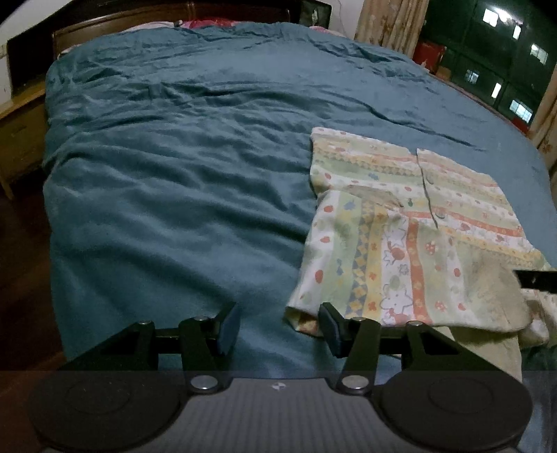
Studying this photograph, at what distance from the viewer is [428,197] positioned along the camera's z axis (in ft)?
0.890

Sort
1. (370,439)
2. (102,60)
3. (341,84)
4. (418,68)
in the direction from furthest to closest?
(418,68), (102,60), (341,84), (370,439)

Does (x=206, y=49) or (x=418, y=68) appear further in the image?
(x=418, y=68)

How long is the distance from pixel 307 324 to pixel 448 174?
0.321 metres

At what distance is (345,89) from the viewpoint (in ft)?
1.783

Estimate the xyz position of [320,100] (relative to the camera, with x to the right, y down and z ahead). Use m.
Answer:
(0.076, -0.269, 0.425)

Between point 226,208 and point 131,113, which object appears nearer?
point 226,208

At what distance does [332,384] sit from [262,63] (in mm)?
815

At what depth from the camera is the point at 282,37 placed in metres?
1.198

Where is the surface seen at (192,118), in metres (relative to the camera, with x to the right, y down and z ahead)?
(-0.145, -0.212, 0.379)

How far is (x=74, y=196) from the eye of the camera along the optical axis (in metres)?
0.211

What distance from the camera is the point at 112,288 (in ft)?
0.520

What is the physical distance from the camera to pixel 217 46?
84.8cm

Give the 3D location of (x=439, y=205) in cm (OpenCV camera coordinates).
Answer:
(18.7, -4.7, 25.9)

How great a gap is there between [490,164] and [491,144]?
23.0 cm

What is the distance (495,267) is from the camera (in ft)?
0.627

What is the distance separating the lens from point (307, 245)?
19.0 cm

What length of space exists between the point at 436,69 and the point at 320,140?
8.662 ft

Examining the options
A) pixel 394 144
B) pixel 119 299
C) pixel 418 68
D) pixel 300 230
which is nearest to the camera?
pixel 119 299

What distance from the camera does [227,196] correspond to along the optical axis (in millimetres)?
244

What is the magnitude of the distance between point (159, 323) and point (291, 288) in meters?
0.095

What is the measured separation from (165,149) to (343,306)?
27.8 cm

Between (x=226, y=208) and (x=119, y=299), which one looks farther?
(x=226, y=208)
